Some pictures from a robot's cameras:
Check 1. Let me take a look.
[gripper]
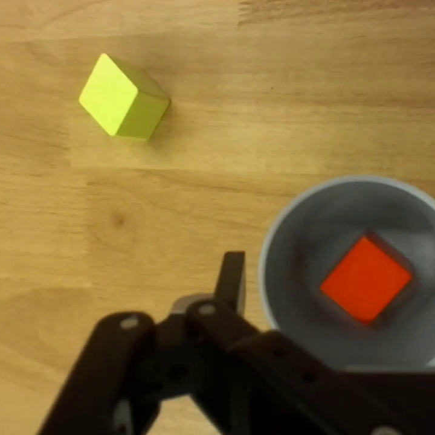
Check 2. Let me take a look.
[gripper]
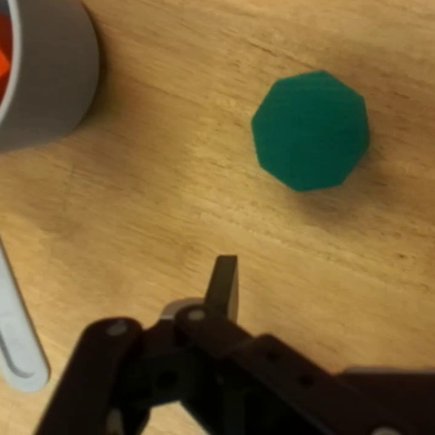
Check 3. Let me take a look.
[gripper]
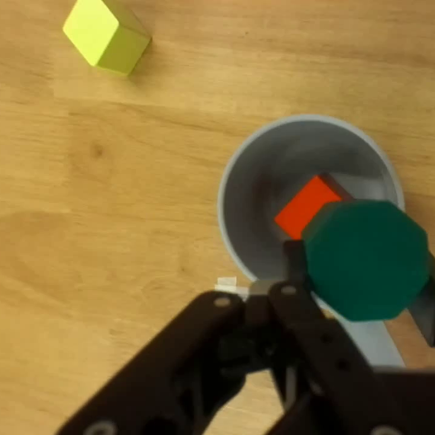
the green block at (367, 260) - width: 41 mm.
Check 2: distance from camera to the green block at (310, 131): 140 mm.
